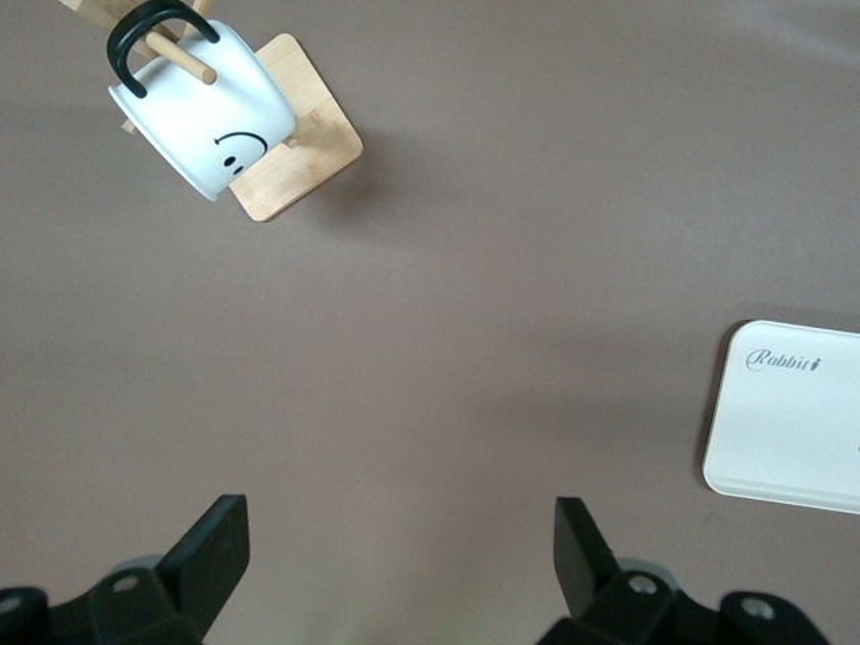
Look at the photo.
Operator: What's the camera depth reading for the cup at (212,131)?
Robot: Roughly 33.5cm
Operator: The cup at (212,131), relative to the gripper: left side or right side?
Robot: Left
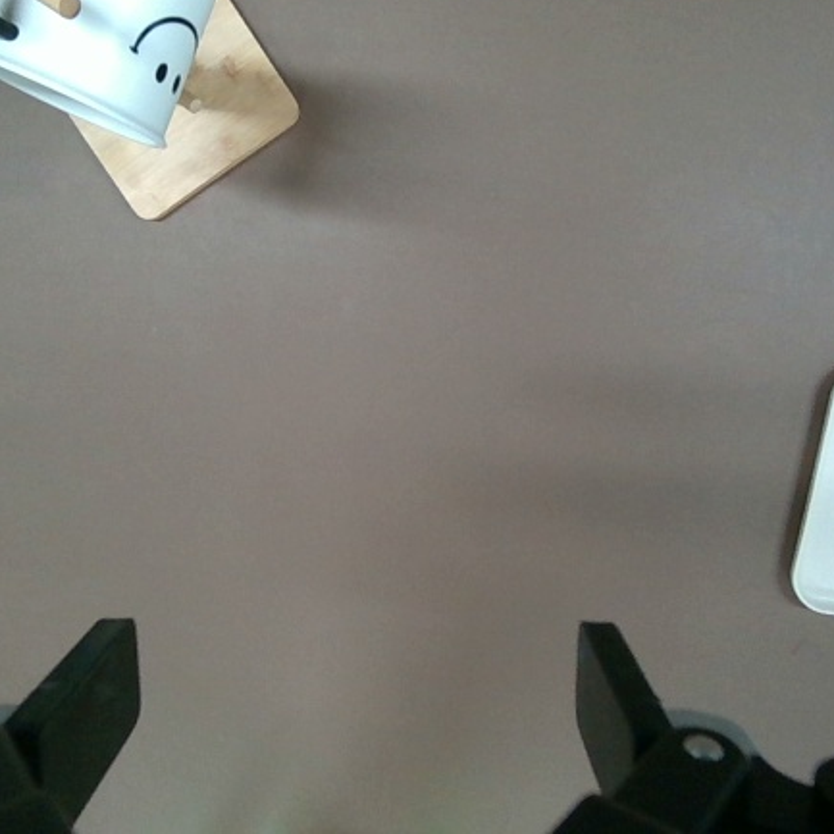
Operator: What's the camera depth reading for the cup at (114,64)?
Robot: Roughly 33.1cm
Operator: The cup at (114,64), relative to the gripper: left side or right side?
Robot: Left
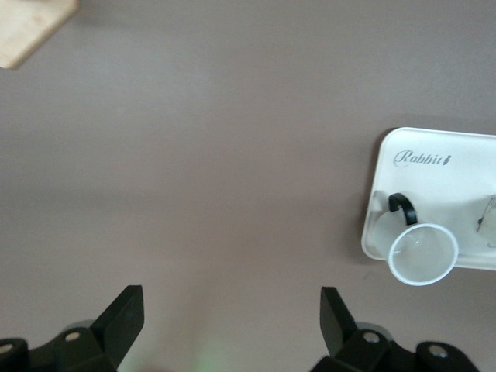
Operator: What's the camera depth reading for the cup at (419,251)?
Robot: Roughly 49.4cm
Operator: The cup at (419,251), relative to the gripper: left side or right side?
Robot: Right
